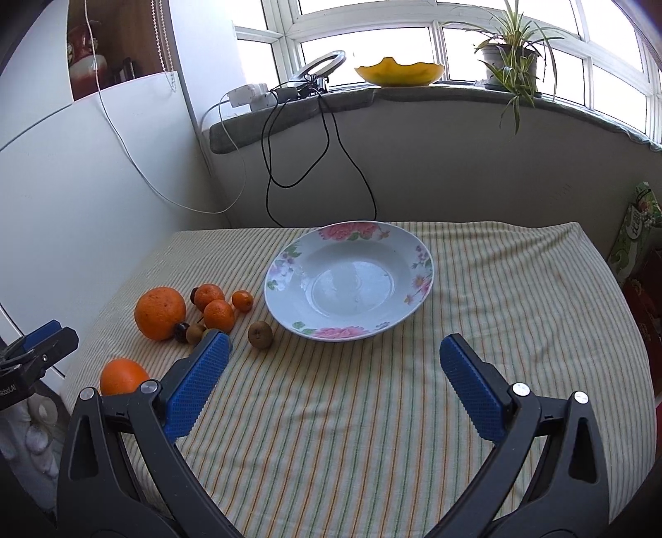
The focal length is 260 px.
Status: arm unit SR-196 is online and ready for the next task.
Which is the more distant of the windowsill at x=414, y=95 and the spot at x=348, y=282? the windowsill
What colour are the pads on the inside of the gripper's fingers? The pads are blue.
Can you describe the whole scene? A table with a striped cloth stands beneath a curved window, holding a white dish with a pink floral rim and a group of fruits to its left. A yellow bowl, a potted plant and some cables sit on the sill behind it. Black gripper fingers with blue pads come in from the bottom of the view.
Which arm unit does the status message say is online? SR-196
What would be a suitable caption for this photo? A robot gripper reaches towards a floral dish and scattered fruit on a striped tablecloth by a curved window.
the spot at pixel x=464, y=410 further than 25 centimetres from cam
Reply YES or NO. NO
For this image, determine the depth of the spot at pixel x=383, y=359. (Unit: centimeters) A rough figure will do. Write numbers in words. twenty-one centimetres
